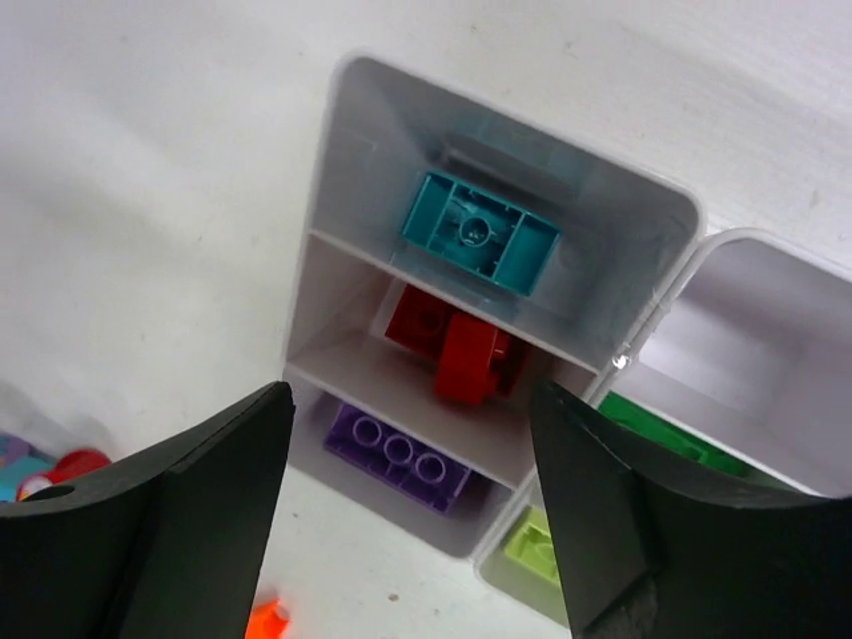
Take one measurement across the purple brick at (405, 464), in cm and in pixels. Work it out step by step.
Real size ≈ 6.3 cm
Opposite edges: (333, 426), (460, 493)
Size in the image = √((460 − 333)² + (493 − 426)²) = 144 px
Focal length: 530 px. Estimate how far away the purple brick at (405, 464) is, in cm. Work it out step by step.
Distance = focal length × real size ÷ size in the image = 530 × 6.3 ÷ 144 = 23.2 cm
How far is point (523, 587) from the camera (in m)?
0.21
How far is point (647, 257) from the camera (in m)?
0.14
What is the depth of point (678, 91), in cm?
23.1
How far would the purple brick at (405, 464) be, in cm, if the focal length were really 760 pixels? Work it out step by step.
Distance = focal length × real size ÷ size in the image = 760 × 6.3 ÷ 144 = 33.2 cm
